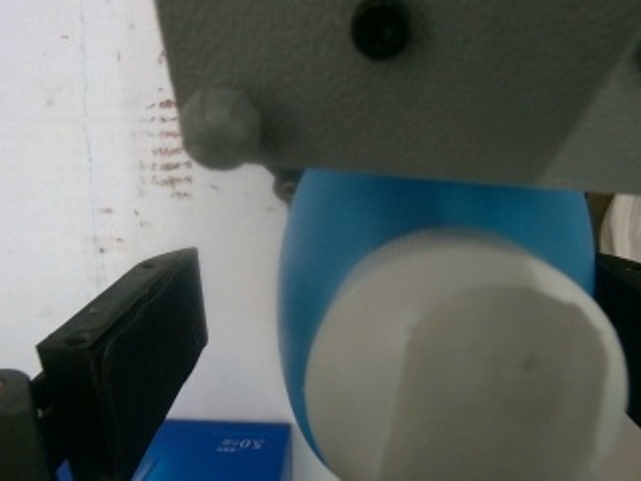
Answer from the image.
Find the distance between the white cap near (463,361) and the camera. Measure in millimeters.
58
Depth estimate for the point at (149,319), please. Measure in millimeters.
77
What depth would a depth sensor at the camera report for the point at (41,95) (millimeters)?
325
Figure out whether the point at (51,315) or the point at (29,411) is nearer the camera.
point at (29,411)
Of the point at (131,45) and the point at (449,275), which sits deeper in the scene?
point at (131,45)
